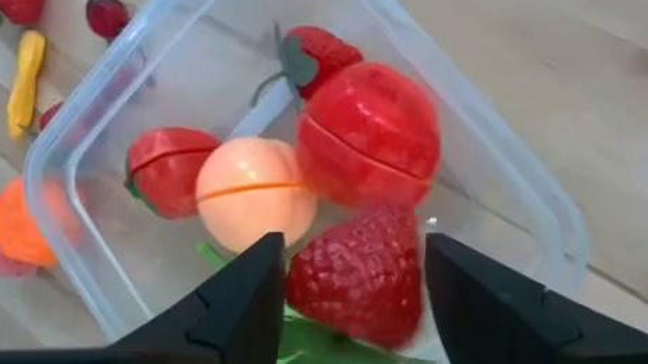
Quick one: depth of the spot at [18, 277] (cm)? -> Depth: 29.6 centimetres.
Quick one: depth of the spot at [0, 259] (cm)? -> Depth: 26.9 centimetres.
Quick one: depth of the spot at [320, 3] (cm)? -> Depth: 21.7 centimetres.
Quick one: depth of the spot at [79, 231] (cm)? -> Depth: 19.9 centimetres.
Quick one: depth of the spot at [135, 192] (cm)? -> Depth: 21.4 centimetres.
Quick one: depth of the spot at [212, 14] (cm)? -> Depth: 23.6 centimetres.
